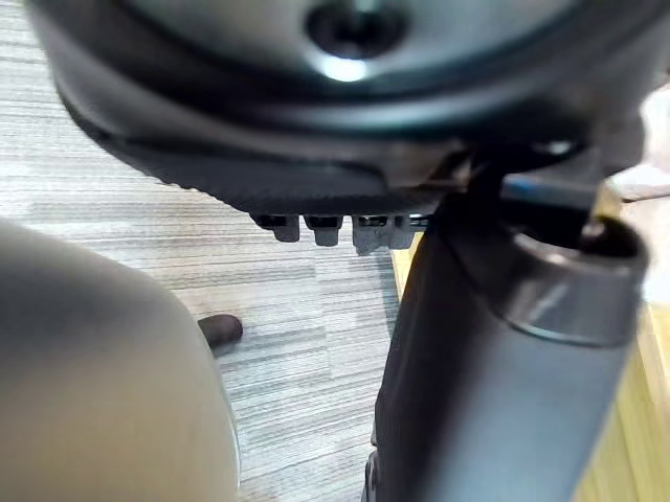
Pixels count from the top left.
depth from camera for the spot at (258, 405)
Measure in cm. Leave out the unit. 52.5
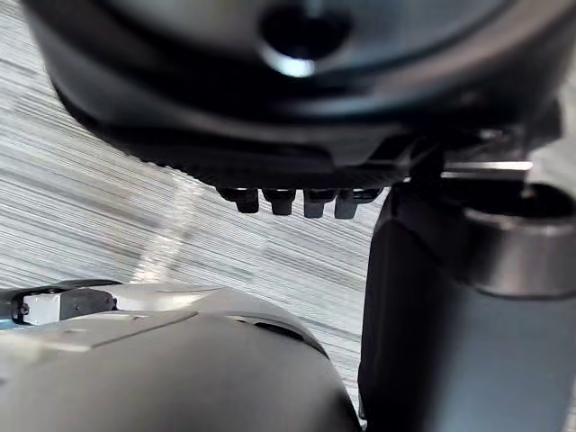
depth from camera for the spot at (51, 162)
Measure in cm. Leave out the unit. 46.9
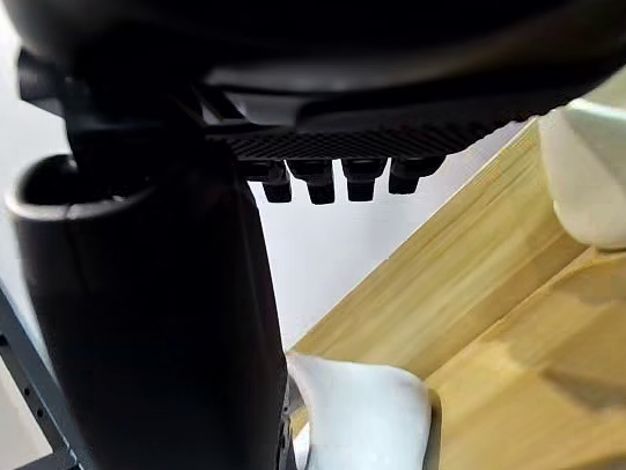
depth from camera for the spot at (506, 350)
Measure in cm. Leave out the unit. 10.5
